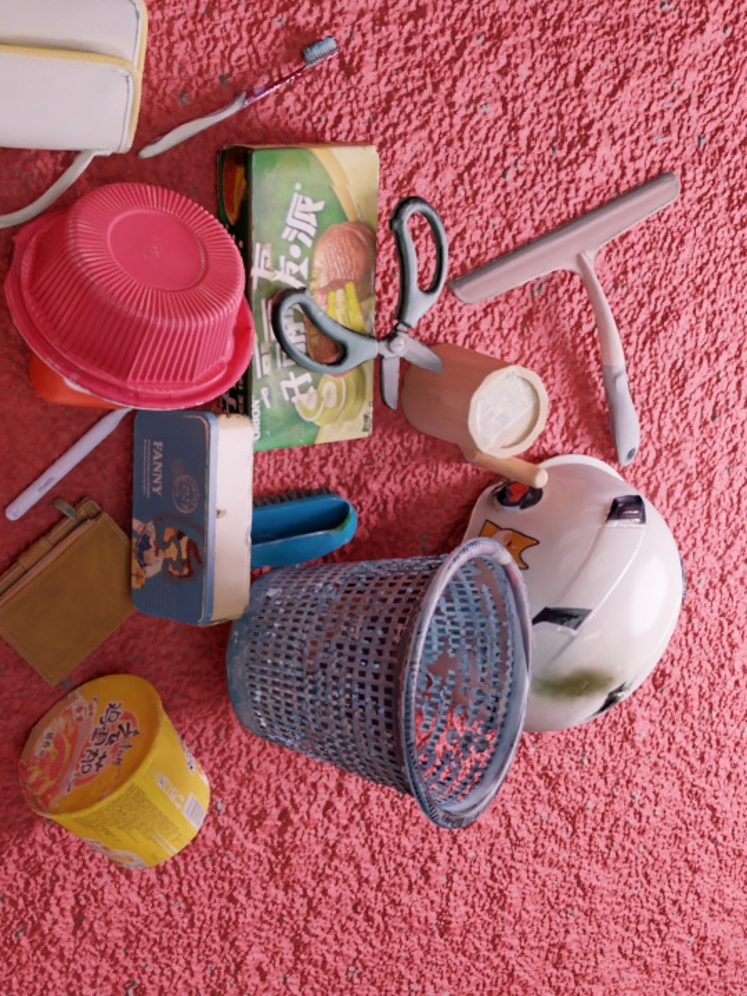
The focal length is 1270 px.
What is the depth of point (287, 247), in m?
0.989
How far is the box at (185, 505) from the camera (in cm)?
101.1
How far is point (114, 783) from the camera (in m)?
0.997
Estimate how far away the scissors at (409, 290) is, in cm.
100.3
